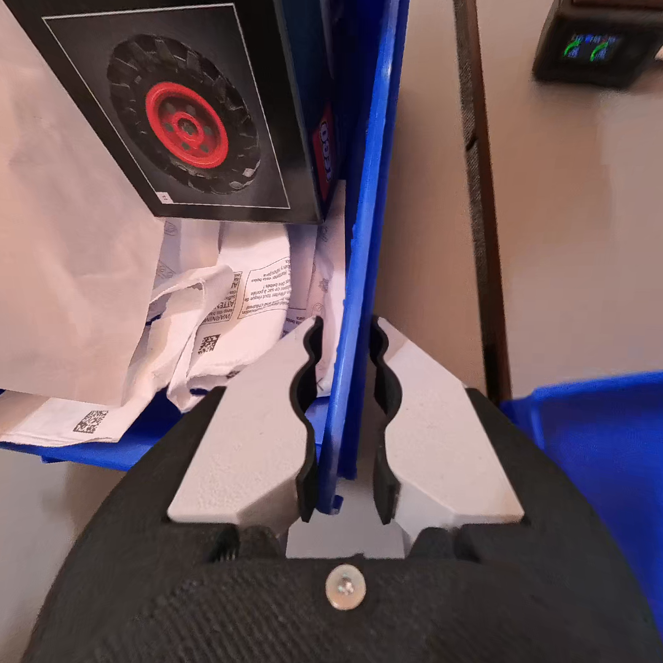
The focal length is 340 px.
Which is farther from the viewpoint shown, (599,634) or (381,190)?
(381,190)

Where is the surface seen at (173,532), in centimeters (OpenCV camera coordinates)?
(-2.8, 3.6, 6.0)

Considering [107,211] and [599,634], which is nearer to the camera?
[599,634]

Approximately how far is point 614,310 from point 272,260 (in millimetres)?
240

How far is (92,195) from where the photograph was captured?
158mm

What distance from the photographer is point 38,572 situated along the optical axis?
10.13 inches

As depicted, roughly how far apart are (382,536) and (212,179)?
0.225 metres

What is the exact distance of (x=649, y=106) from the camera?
25.6cm

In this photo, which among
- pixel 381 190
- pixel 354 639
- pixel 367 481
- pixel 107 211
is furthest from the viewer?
pixel 367 481

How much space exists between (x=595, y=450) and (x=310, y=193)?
0.246m

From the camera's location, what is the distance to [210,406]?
0.087m

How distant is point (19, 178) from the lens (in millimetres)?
141

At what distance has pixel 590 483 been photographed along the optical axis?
0.710ft

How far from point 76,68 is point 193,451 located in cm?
13.7

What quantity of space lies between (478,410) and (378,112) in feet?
0.336

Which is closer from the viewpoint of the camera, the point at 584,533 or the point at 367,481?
the point at 584,533

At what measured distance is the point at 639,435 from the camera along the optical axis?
21.7cm

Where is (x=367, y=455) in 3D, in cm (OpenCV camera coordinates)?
(2.5, 8.5, 22.6)

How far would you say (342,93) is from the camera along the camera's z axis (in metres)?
0.190

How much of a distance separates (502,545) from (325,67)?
6.73 inches

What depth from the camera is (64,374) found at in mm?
146

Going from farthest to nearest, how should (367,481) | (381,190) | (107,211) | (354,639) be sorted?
(367,481) → (107,211) → (381,190) → (354,639)

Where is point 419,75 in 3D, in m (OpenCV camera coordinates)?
(0.068, -0.193, 0.269)
